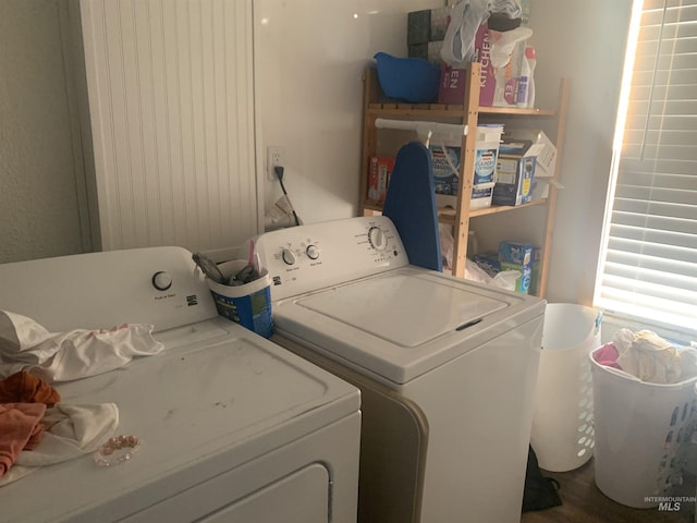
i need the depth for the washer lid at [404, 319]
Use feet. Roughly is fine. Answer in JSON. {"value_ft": 7}
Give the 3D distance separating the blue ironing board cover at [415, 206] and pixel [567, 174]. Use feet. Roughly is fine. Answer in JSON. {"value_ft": 3}
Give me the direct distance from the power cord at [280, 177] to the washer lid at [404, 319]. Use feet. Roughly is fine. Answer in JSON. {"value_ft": 3}
